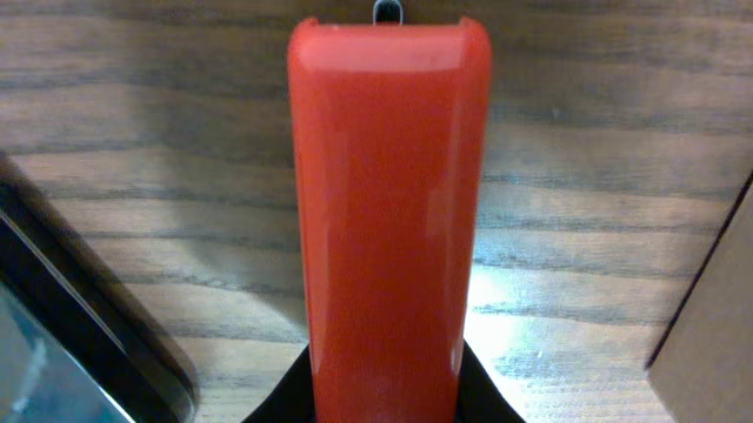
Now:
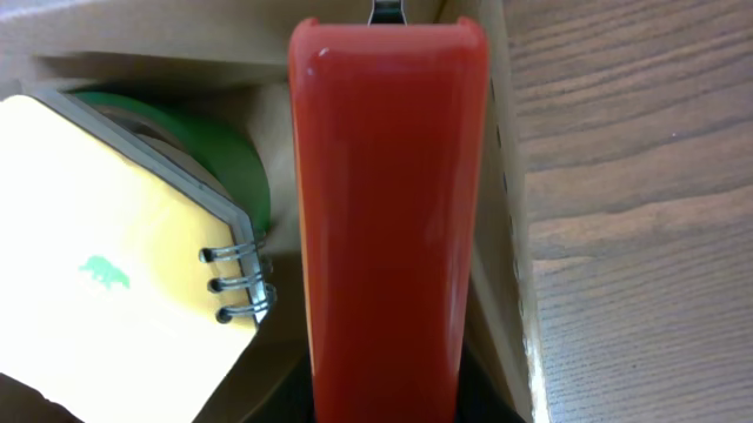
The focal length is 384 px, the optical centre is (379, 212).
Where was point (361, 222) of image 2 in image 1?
moved
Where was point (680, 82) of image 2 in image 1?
out of view
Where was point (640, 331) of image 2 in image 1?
out of view
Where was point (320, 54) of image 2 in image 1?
moved
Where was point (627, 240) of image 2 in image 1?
out of view
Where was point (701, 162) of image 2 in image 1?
out of view
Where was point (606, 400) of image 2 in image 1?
out of view
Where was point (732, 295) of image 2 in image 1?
out of view
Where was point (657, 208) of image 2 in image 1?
out of view
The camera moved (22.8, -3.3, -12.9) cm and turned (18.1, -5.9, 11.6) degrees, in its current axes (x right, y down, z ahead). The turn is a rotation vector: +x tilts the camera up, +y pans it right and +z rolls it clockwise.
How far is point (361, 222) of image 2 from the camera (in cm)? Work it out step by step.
In image 1: it moved, so can't triangulate
Depth by eye ≈ 5.2 cm
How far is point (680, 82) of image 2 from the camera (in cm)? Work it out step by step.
In image 1: out of view, so can't triangulate
Depth by eye ≈ 17.2 cm
